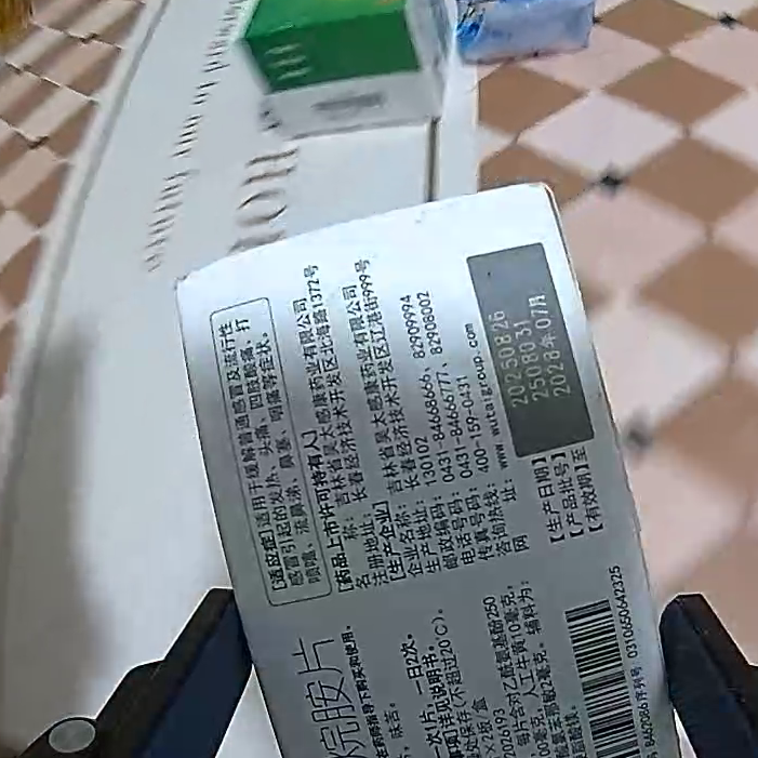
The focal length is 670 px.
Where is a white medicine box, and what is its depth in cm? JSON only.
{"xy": [428, 547], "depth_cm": 10.9}
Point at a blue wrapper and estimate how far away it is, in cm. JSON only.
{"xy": [526, 1], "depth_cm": 29.9}
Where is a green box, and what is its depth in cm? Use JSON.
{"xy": [342, 28], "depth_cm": 25.6}
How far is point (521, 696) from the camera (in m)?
0.107
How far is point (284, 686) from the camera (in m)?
0.108
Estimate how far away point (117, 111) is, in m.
0.377
